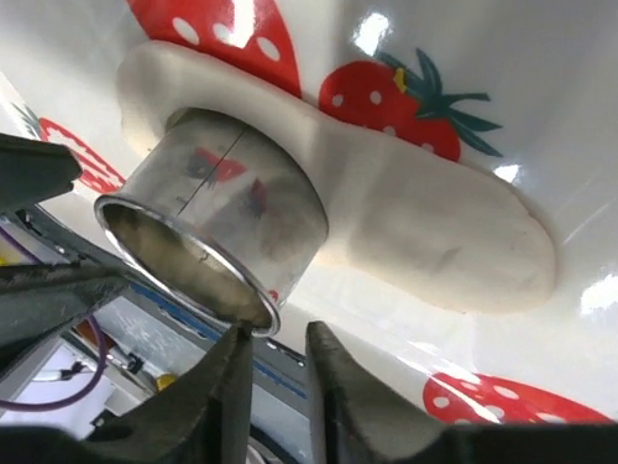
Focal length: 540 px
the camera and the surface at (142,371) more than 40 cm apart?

yes

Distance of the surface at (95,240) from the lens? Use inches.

13.4 in

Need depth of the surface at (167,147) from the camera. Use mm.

138 mm

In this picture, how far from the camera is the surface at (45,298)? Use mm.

125 mm

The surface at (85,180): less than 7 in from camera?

no

